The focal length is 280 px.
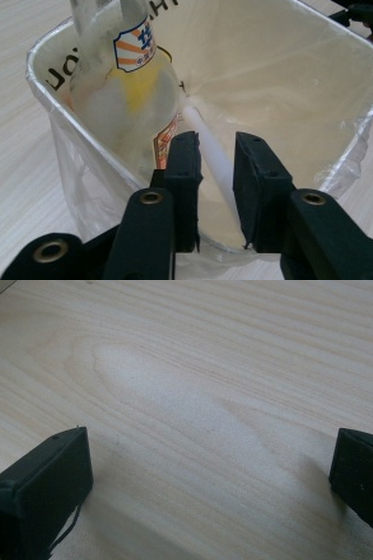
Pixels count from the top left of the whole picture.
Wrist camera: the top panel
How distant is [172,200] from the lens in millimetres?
71

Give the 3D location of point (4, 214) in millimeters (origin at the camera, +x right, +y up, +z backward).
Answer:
(-160, -66, -244)

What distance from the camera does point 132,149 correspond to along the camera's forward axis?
0.520 feet

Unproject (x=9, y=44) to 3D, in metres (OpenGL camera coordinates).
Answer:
(-0.219, 0.119, -0.346)

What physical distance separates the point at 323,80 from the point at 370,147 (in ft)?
0.52

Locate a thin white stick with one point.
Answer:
[210,156]

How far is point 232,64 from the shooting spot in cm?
24.7

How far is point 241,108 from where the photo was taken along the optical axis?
0.885ft

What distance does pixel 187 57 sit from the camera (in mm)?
256

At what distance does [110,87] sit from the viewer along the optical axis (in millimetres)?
135

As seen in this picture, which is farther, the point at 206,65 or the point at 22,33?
the point at 22,33

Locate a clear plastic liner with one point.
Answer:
(75, 167)

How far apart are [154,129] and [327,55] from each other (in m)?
0.13

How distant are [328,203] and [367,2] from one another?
370mm

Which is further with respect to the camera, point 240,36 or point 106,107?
point 240,36

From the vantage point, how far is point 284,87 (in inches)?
8.75

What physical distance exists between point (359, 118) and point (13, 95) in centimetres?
32.8

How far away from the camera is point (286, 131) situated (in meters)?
0.23
